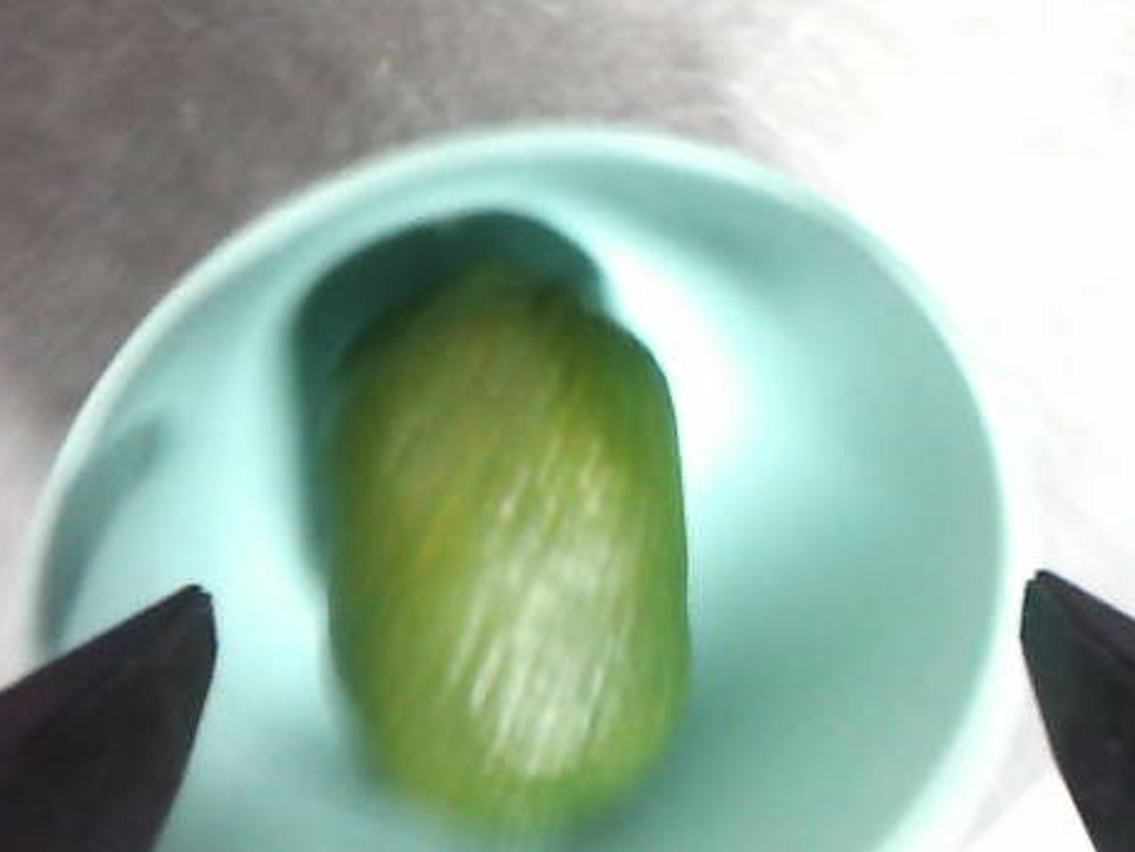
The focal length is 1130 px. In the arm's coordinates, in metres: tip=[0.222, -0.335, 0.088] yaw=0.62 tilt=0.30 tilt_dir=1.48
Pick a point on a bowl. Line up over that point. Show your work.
Bowl: pixel (879, 559)
Where the gripper would land: (598, 549)
Error right in the picture ≈ 0.045 m
Error up in the picture ≈ -0.010 m
Picture right, in the arm's axes = (cos(yaw), sin(yaw)) = (cos(0.62), sin(0.62)) = (0.814, 0.581)
Picture up, in the arm's axes = (-sin(yaw), cos(yaw)) = (-0.581, 0.814)
Move = error right × picture right + error up × picture up = 0.045 × (0.814, 0.581) + (-0.010) × (-0.581, 0.814) = (0.042, 0.018) m
New position = tip + move = (0.222, -0.335) + (0.042, 0.018) = (0.264, -0.317) m
Length of the move = √(0.042² + 0.018²) = 0.046 m
Lined up before moving (within 0.02 m)? 0.046 ≥ 0.02, so no
